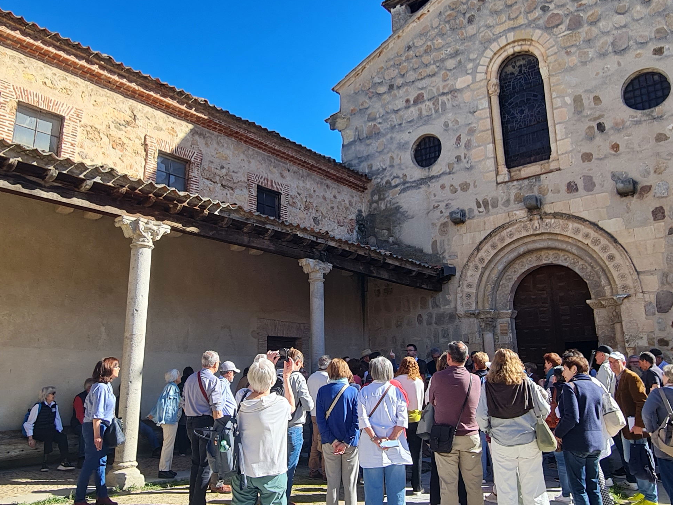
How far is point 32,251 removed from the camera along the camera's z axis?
30.0 ft

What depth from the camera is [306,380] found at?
7.77 m

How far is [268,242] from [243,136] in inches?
156

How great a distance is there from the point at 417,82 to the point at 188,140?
529 centimetres

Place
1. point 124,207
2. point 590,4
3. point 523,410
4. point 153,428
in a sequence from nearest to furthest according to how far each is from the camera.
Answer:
point 523,410 → point 124,207 → point 153,428 → point 590,4

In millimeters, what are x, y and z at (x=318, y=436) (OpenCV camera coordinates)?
(-221, 2127, 7401)

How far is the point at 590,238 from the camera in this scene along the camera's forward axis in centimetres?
1114

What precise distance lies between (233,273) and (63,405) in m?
3.76

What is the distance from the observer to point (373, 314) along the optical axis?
13.9 metres

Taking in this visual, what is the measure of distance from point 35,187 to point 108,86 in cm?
429

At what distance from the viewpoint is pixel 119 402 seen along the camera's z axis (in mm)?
7814

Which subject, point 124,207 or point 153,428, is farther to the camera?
point 153,428

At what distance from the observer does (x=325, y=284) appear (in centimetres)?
1358

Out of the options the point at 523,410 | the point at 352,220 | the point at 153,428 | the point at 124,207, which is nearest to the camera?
the point at 523,410

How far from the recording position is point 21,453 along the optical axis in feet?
27.4

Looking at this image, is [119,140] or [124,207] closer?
[124,207]

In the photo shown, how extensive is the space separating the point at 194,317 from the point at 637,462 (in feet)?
24.0

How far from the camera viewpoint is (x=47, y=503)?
637cm

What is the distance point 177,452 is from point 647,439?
667 centimetres

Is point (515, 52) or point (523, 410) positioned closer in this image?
point (523, 410)

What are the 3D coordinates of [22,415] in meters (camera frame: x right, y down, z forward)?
(-4.40, 2.28, 8.85)

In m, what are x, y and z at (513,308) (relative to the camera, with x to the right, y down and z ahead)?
(3.34, 1.05, 12.06)

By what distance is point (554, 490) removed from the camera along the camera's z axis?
692cm
